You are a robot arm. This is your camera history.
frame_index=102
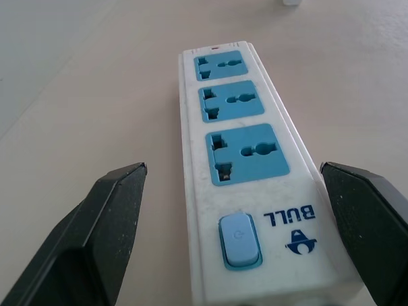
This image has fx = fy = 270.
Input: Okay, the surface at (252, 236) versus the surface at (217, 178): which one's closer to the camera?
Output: The surface at (252, 236).
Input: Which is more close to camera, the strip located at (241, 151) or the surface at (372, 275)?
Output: The surface at (372, 275).
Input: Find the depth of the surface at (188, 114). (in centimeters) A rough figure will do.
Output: 14 cm.
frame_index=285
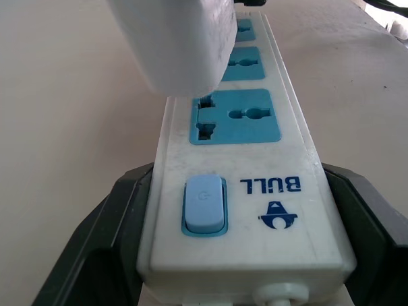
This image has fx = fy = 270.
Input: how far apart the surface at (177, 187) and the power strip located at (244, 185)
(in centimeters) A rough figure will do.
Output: 2 cm.
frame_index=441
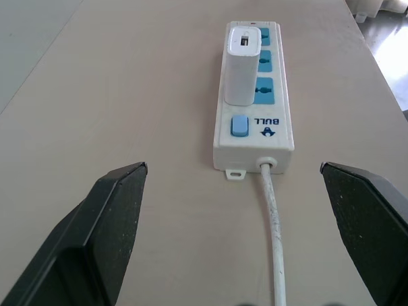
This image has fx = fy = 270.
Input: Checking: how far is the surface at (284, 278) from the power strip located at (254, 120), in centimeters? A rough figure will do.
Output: 11 cm.
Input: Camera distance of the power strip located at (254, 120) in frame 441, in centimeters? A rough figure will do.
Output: 19 cm.
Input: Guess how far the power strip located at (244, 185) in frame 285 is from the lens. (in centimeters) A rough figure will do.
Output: 8 cm.
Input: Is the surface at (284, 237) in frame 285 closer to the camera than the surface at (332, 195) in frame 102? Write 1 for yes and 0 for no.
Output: 1
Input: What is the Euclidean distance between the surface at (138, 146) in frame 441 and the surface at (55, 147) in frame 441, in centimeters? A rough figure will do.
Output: 7 cm.
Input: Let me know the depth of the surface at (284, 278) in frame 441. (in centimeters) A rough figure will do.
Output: 16 cm.
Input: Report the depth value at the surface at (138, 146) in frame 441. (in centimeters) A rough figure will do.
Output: 22 cm.
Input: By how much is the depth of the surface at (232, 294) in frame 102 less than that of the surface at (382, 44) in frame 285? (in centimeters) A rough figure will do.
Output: 12 cm.
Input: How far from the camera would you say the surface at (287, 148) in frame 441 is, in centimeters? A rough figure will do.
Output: 18 cm.
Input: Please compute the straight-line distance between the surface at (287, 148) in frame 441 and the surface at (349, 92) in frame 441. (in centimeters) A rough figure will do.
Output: 13 cm.
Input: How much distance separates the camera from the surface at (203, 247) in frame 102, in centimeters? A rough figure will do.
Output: 9 cm.
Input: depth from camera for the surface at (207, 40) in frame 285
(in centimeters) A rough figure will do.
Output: 6 cm.
